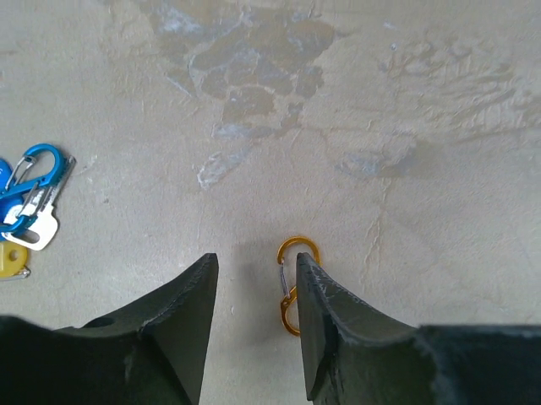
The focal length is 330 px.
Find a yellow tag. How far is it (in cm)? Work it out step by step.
Position in the image: (13, 255)
Edges: (13, 243), (13, 274)
Apparent span = 274 - 243 = 31 px
Physical span: about 1.7 cm
Depth = focal length * physical span / apparent span = 330 * 1.7 / 31 = 18.1 cm
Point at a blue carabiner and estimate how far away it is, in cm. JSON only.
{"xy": [47, 180], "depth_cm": 17.2}
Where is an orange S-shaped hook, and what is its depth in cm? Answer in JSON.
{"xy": [290, 294], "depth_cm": 17.3}
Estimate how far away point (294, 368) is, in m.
0.170
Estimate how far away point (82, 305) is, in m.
0.174
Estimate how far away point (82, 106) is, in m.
0.183
